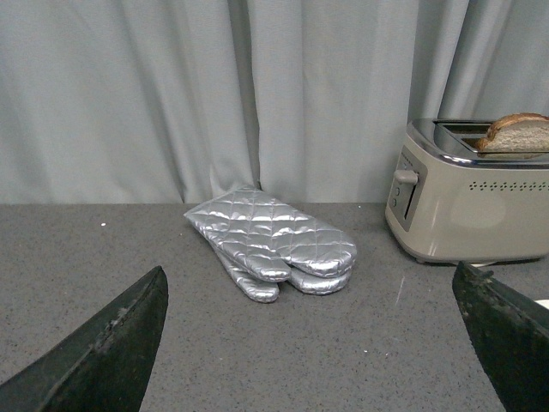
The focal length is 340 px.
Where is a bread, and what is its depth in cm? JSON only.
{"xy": [519, 132], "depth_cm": 45.4}
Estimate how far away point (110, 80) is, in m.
0.538
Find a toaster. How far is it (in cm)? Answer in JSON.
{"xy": [464, 203], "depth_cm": 46.2}
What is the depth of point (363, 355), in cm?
39.9
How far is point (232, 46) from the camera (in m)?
0.519
